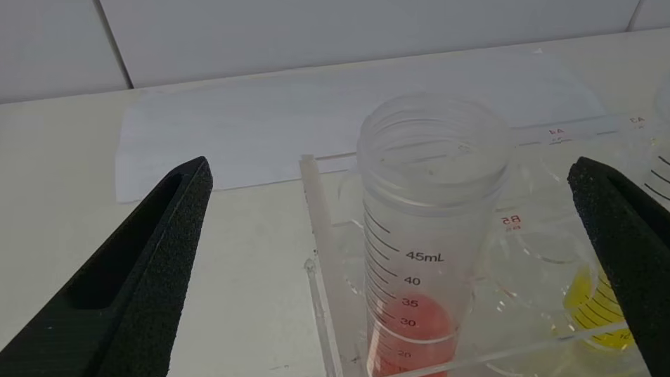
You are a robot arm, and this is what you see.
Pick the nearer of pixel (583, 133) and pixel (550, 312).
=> pixel (550, 312)
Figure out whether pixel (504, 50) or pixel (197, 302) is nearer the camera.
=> pixel (197, 302)
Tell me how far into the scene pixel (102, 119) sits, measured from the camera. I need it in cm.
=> 30.2
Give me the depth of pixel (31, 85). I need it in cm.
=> 31.3
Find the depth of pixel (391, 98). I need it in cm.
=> 30.6
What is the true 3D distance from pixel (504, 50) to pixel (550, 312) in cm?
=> 22.6
